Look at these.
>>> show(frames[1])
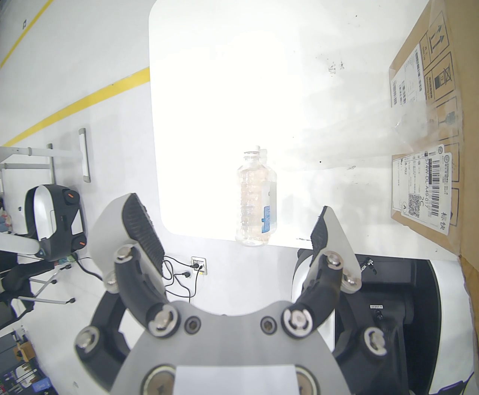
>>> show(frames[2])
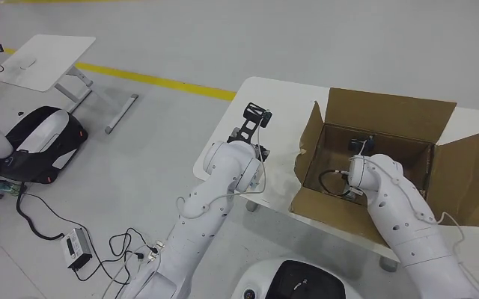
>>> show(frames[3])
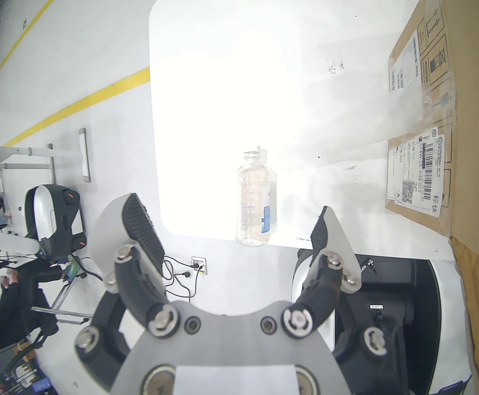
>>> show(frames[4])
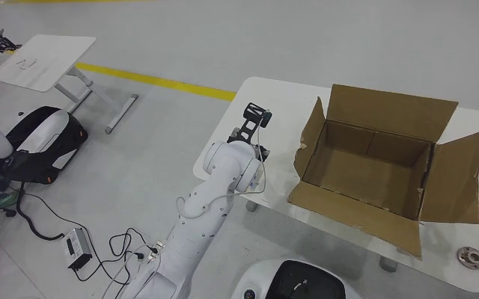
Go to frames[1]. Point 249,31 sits 34.2 cm from the camera.
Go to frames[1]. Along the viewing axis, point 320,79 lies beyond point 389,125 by 4.2 cm.
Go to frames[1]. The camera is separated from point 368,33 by 27.1 cm.
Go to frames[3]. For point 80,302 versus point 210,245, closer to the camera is point 210,245.
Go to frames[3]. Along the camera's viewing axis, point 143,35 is 114.1 cm out.
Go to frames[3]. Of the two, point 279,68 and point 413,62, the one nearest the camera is point 413,62.
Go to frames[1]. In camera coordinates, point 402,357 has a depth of 53.0 cm.
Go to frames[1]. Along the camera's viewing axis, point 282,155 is 33.5 cm out.
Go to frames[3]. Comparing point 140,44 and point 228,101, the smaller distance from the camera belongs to point 228,101.
